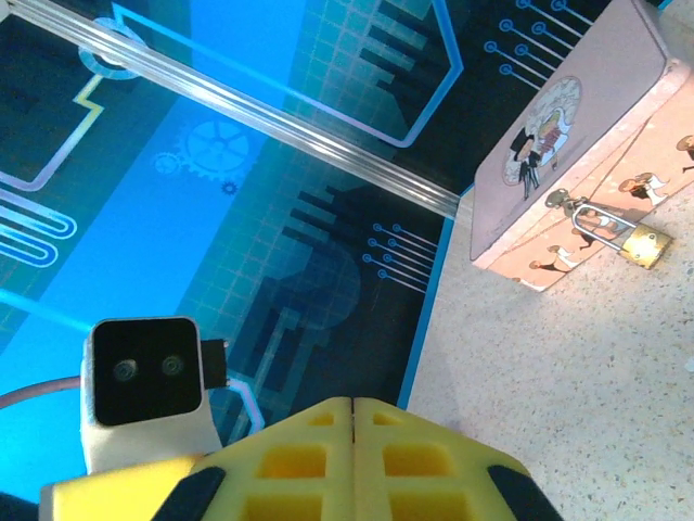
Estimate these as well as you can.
the surface at column 2, row 201 distance to camera	68.1 cm.
distance from camera to the tin @ column 586, row 152	33.5 cm.
3D dist the padlock @ column 647, row 248 to the tin @ column 586, row 152	8.9 cm.
depth to the padlock @ column 647, row 248	32.9 cm.
